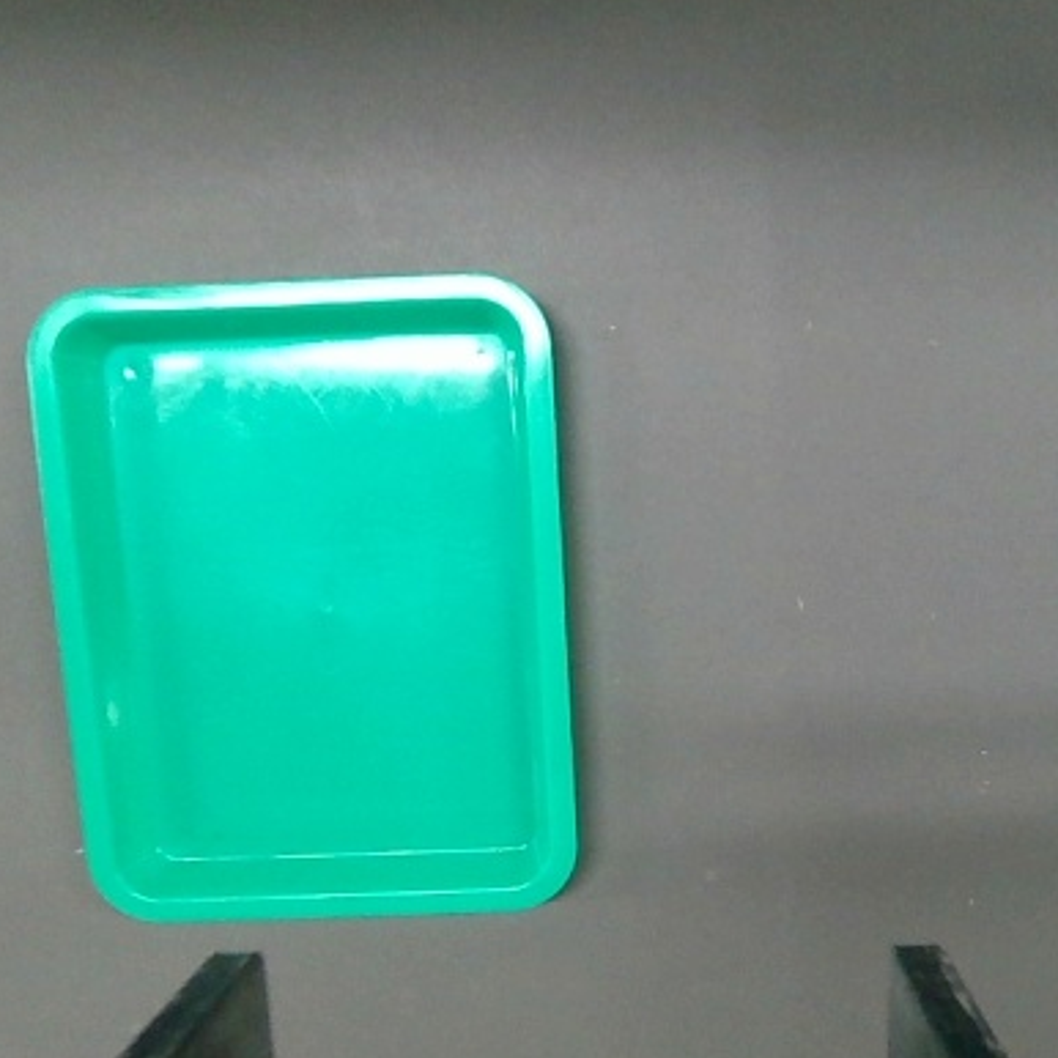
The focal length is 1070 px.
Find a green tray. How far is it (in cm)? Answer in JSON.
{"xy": [297, 475], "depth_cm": 56.2}
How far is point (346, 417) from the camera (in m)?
0.558
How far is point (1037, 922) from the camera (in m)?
0.601
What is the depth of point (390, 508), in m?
0.564
